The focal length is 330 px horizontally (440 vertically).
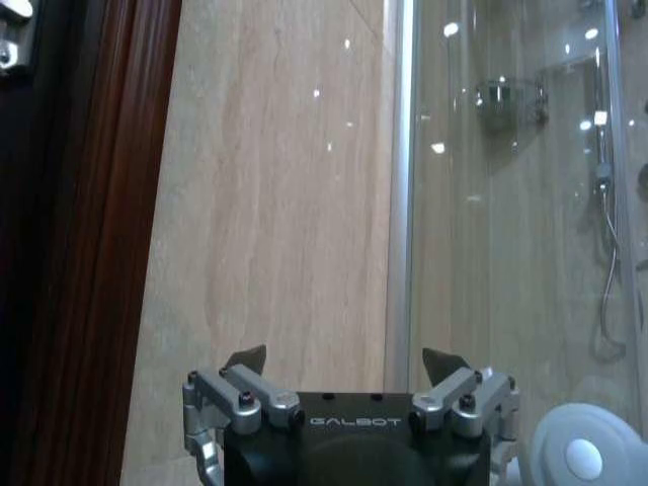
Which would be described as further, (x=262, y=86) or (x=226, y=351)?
(x=262, y=86)

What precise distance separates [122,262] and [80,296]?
0.038 m

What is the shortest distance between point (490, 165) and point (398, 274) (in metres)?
0.243

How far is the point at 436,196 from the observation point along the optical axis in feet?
2.313

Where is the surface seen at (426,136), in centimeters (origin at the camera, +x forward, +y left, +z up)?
(74.6, -21.1, 18.1)

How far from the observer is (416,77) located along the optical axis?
2.551 ft

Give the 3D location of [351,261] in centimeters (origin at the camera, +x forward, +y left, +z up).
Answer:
(61.2, -3.5, -2.6)

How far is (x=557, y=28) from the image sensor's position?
0.625m

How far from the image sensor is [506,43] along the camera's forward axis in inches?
26.67

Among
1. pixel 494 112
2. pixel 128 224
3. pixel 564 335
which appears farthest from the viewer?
pixel 494 112

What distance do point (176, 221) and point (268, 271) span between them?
137 millimetres

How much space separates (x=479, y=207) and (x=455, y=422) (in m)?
0.590

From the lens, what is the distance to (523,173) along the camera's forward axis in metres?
0.611

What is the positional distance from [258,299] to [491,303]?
1.387 ft

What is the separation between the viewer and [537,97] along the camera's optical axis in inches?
24.49

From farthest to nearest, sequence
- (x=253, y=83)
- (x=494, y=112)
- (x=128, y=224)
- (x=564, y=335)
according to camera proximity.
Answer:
1. (x=494, y=112)
2. (x=564, y=335)
3. (x=253, y=83)
4. (x=128, y=224)

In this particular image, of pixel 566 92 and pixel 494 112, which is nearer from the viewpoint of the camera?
pixel 566 92

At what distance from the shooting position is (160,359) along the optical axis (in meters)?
0.348

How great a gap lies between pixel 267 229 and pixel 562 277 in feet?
1.585

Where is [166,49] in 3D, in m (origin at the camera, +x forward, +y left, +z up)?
(0.347, 0.178, 0.154)

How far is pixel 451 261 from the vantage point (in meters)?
0.662

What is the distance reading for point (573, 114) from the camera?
58.1 cm

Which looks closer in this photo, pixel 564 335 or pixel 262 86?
pixel 262 86
